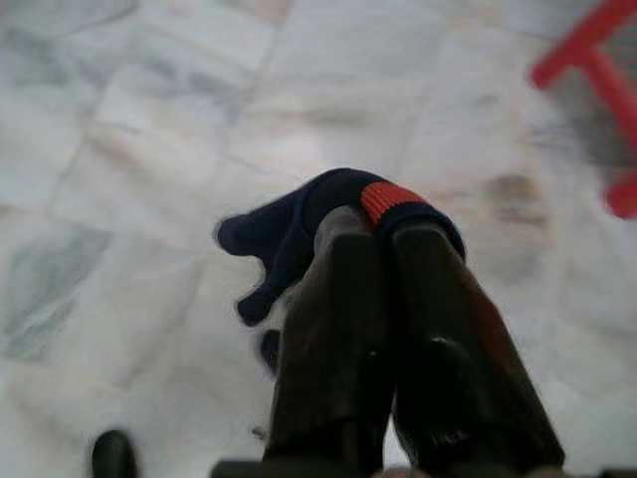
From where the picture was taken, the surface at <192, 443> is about 62.7 centimetres away.
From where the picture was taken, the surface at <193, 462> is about 61.9 centimetres away.
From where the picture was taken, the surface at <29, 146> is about 77.1 centimetres away.
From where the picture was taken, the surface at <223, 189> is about 72.7 centimetres away.
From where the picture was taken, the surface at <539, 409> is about 7.4 centimetres away.
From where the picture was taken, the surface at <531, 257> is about 73.5 centimetres away.
